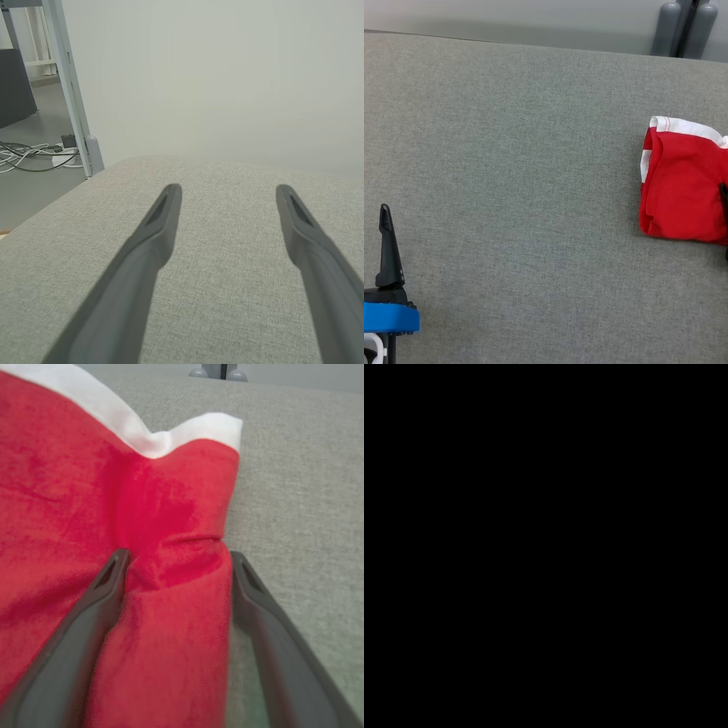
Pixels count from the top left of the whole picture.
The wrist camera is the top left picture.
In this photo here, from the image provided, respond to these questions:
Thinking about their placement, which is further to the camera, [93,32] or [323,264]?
[93,32]

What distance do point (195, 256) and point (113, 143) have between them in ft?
2.59

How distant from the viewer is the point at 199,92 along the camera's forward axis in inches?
28.29

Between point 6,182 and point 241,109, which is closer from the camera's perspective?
point 241,109

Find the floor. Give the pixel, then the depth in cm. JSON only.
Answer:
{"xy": [1, 199], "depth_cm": 120.6}

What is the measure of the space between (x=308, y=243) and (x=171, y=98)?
29.65 inches

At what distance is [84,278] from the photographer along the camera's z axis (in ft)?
0.82

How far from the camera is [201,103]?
2.396ft

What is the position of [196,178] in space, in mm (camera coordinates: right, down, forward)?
(25, -6, 398)

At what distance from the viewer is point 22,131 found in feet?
6.02

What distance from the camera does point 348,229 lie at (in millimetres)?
250

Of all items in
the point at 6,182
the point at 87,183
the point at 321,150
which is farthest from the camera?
the point at 6,182

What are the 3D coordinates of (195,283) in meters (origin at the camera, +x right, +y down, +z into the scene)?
(0.013, 0.089, 0.225)

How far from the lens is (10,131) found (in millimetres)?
1880

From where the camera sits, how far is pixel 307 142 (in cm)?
64.3

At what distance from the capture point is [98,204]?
363 millimetres

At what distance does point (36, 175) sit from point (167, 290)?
4.302 feet

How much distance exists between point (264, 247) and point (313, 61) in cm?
52.4
